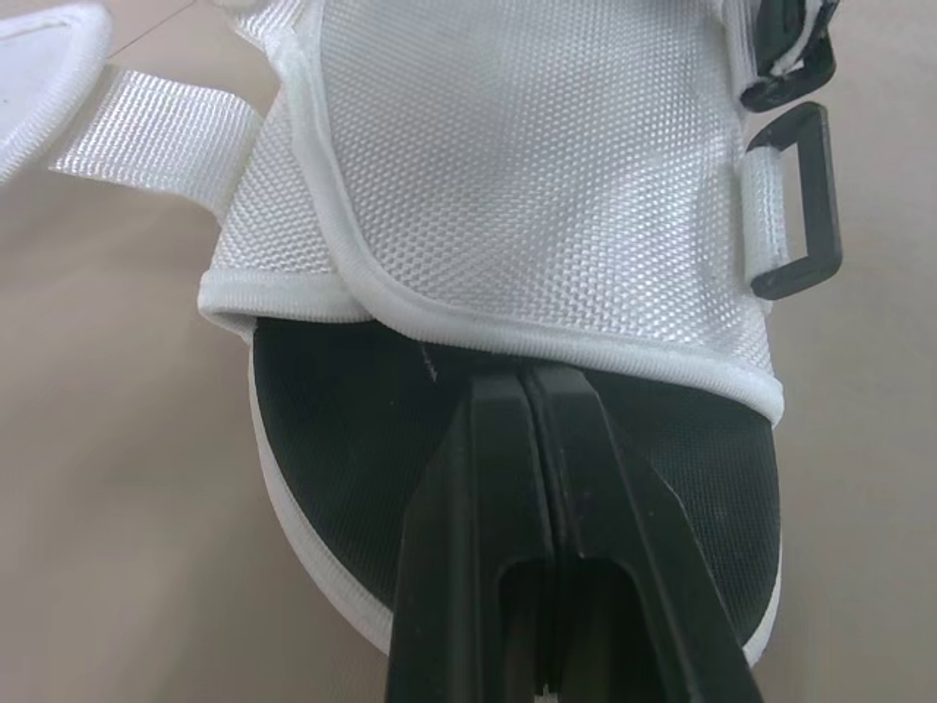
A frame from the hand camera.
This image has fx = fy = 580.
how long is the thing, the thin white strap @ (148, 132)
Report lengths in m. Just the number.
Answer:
0.034
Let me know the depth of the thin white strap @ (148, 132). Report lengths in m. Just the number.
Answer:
0.114
